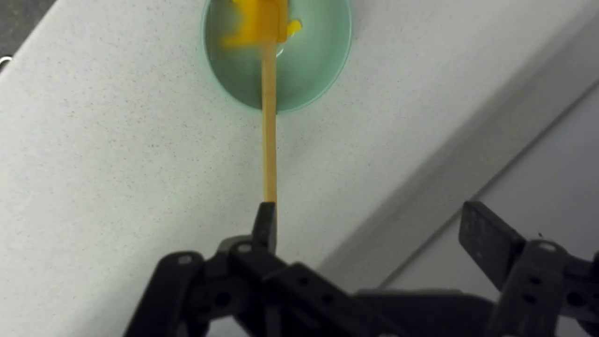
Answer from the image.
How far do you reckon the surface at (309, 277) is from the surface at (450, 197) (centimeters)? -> The distance separating the surface at (309, 277) and the surface at (450, 197) is roughly 62.4 cm.
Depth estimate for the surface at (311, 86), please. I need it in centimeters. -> The range from the camera to the surface at (311, 86) is 44.3 cm.
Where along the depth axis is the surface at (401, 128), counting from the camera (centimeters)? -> The surface at (401, 128) has a depth from the camera of 61.8 cm.
